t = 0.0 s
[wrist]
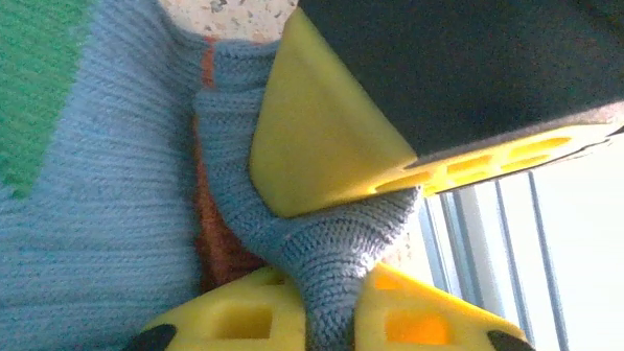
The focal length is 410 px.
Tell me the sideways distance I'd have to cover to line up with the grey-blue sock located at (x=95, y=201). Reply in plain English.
0.049 metres left.

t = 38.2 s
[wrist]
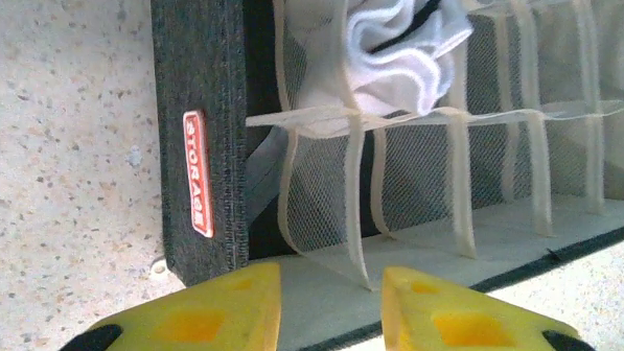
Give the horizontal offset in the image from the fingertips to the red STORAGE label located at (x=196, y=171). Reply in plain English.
0.049 metres left, more or less.

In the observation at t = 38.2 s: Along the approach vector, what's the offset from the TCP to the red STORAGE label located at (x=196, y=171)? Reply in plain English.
Estimated 0.058 metres.

